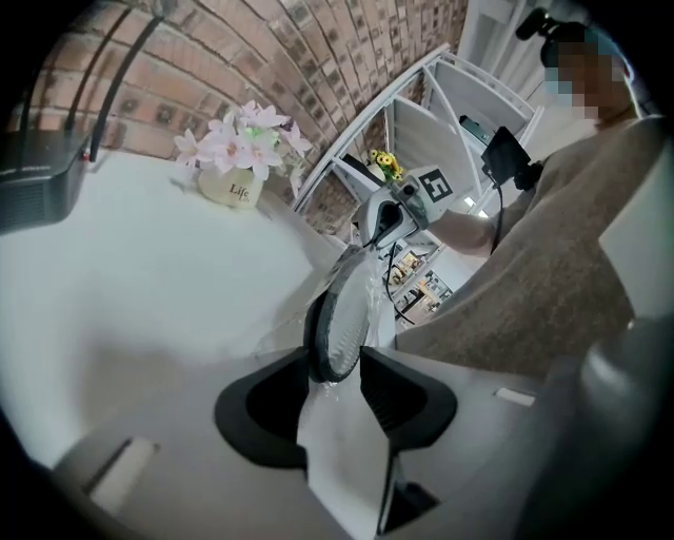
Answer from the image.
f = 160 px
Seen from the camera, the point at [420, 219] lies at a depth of 25.3 centimetres.
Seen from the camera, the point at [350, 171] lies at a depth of 56.8 centimetres.
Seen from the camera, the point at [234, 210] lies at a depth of 26.3 centimetres.
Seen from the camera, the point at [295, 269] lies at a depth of 25.8 centimetres.
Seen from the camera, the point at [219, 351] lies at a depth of 9.4 centimetres.
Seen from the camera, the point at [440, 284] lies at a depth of 362.1 centimetres.
